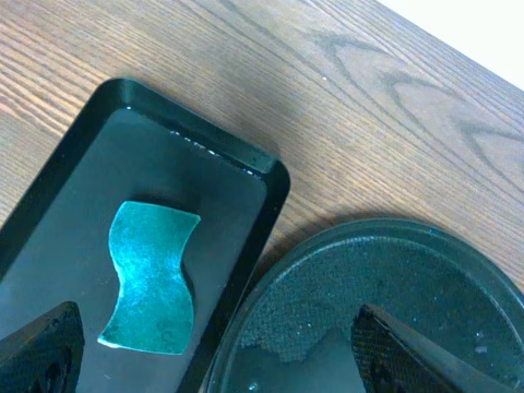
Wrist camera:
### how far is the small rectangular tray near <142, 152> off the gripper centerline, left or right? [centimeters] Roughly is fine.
7cm to the left

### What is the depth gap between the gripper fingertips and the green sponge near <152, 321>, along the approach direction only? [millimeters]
133mm

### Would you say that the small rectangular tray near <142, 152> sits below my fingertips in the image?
no

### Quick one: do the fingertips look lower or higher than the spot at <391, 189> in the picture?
lower

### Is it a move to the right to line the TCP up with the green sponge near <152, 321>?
no

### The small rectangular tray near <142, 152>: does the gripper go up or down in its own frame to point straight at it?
down

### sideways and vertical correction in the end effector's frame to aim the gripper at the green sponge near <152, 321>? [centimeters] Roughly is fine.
5cm to the left, 14cm down

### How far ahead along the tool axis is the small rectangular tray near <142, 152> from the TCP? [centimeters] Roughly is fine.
25cm

